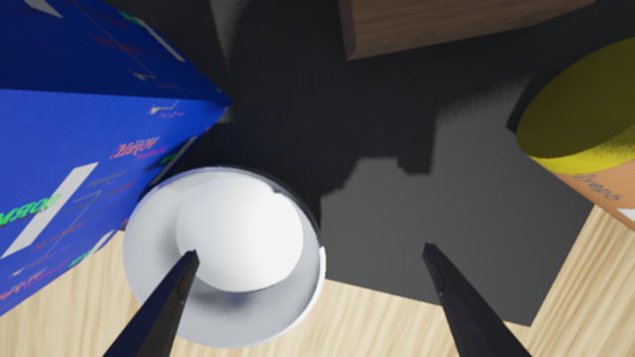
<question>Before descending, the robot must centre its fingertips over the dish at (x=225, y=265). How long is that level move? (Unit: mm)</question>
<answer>52 millimetres</answer>
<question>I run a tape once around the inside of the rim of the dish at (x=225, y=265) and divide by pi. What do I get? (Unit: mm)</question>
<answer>107 millimetres</answer>
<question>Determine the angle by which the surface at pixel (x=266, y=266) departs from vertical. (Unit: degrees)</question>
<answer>90 deg</answer>
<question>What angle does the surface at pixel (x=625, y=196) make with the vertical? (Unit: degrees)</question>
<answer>30 deg</answer>
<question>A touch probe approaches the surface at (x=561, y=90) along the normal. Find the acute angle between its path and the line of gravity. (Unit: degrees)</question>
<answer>90 deg</answer>
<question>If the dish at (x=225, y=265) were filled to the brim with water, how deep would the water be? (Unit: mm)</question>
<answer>35 millimetres</answer>
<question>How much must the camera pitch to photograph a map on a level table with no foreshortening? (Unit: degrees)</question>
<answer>14 deg</answer>
